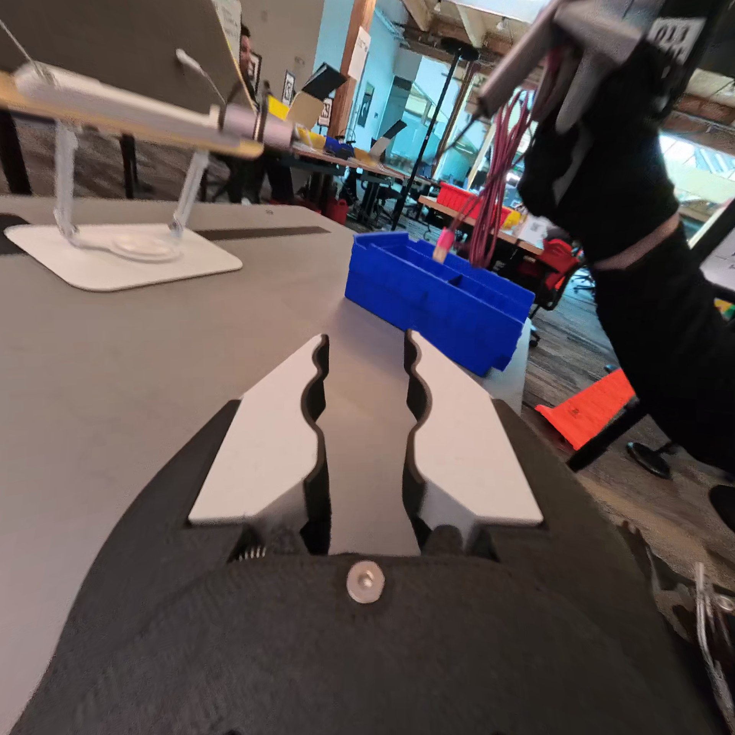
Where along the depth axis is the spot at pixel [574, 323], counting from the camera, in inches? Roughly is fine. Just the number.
158
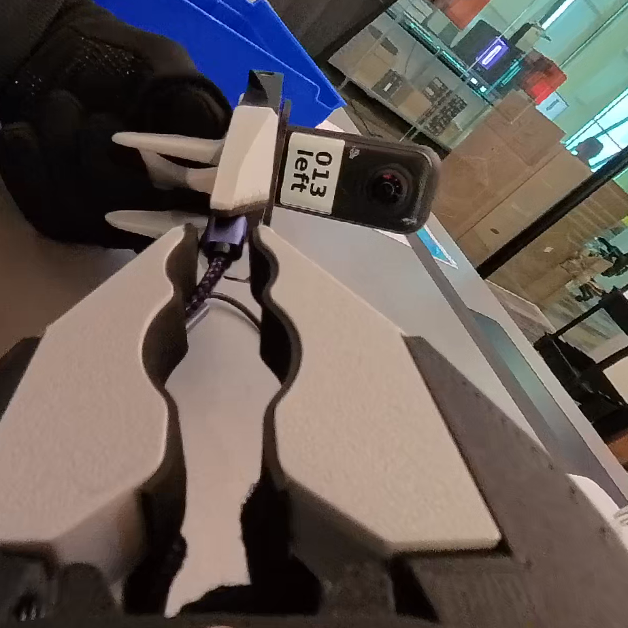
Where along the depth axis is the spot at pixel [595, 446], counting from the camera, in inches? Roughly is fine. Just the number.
26
